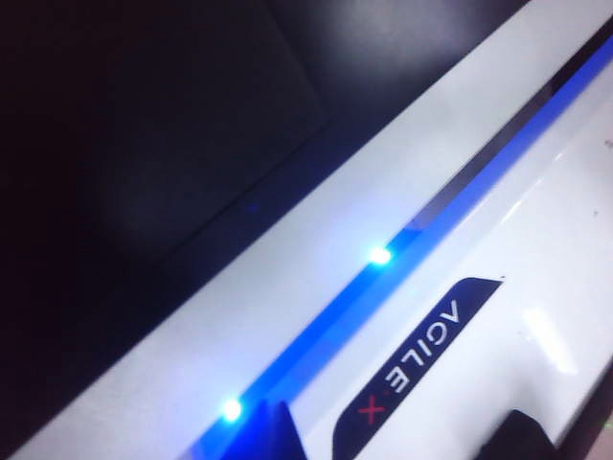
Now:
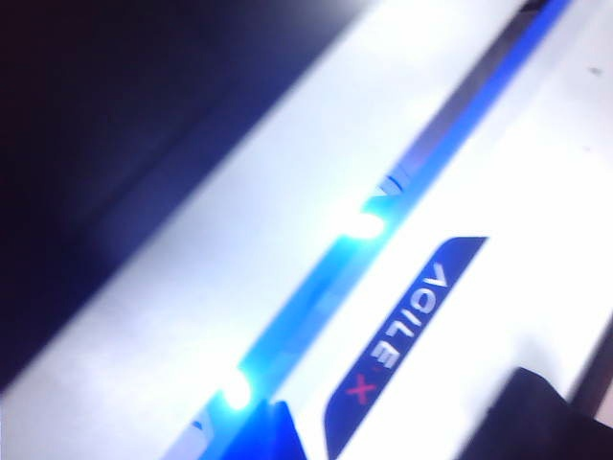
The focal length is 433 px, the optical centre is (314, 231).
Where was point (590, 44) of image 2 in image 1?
[604, 120]
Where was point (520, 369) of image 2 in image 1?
[514, 411]
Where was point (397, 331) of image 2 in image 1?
[410, 358]
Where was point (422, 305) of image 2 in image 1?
[436, 337]
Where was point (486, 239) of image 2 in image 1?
[500, 283]
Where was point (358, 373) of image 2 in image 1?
[370, 394]
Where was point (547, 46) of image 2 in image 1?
[566, 118]
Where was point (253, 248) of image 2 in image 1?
[294, 267]
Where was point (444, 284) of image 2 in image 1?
[457, 319]
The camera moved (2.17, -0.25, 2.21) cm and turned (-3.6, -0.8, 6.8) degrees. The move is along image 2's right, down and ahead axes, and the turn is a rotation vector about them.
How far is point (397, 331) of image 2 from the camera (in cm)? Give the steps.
In image 1: (410, 358)
Lens distortion: small
Without the rotation = (410, 358) rotated by (3.6, 0.8, -6.8) degrees = (427, 317)
Shift in x = 427 − 397 = 30 px
Pixels from centre = 427 − 314 = 113 px
Depth = (focal length × move right − pixels from centre × move ahead) ÷ shift = (433 × 2.17 − 113 × 2.21) ÷ 30 = (939.61 − 249.73) ÷ 30 = 689.88 ÷ 30 = 23.0 cm
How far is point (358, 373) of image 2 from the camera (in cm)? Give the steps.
In image 1: (370, 394)
Lens distortion: small
Without the rotation = (370, 394) rotated by (3.6, 0.8, -6.8) degrees = (392, 356)
Shift in x = 392 − 358 = 34 px
Pixels from centre = 392 − 314 = 78 px
Depth = (focal length × move right − pixels from centre × move ahead) ÷ shift = (433 × 2.17 − 78 × 2.21) ÷ 34 = (939.61 − 172.38) ÷ 34 = 767.23 ÷ 34 = 22.6 cm
